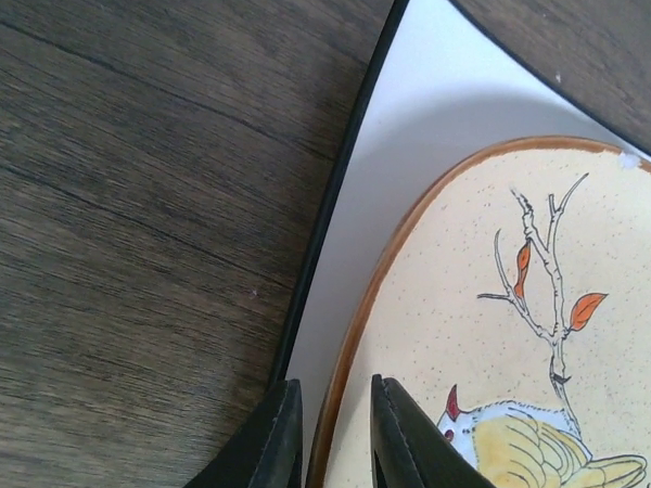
Prompt: Check whether the distance from the camera to the white square plate at (362, 258) is below 200 mm. Answer yes or no.
Response: yes

Prompt: What depth does the camera see the spot at (334, 11) at? (Unit: mm)
Response: 135 mm

Prompt: What's the z-distance of the spot at (98, 167) from the camera? (Unit: mm)
Response: 108 mm

Prompt: Guess how far the spot at (407, 352) is from the lens. (Unit: mm)
Response: 115 mm

Prompt: What's the depth of the spot at (42, 178) in this frame? (Unit: mm)
Response: 103 mm

Prompt: Let me know the depth of the spot at (168, 315). (Unit: mm)
Response: 113 mm

